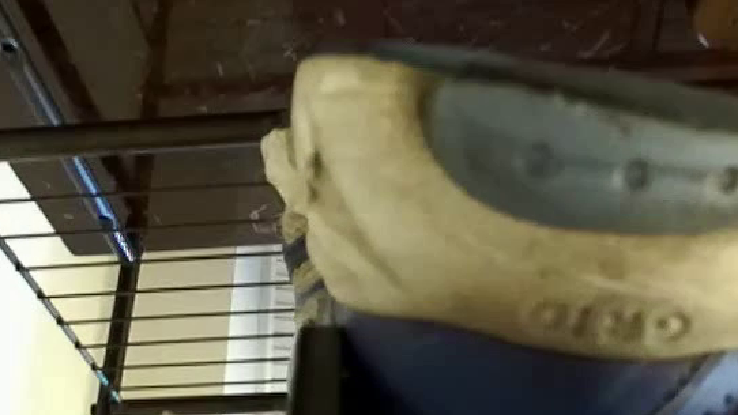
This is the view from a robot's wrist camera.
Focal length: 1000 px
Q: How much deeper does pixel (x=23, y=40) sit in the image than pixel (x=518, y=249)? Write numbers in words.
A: four hundred fifty-six millimetres
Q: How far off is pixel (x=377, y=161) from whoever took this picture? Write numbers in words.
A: one hundred forty millimetres
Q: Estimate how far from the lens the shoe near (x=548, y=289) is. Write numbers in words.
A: one hundred thirty-five millimetres
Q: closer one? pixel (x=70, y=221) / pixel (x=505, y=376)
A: pixel (x=505, y=376)
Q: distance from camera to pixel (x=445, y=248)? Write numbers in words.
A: one hundred thirty-eight millimetres
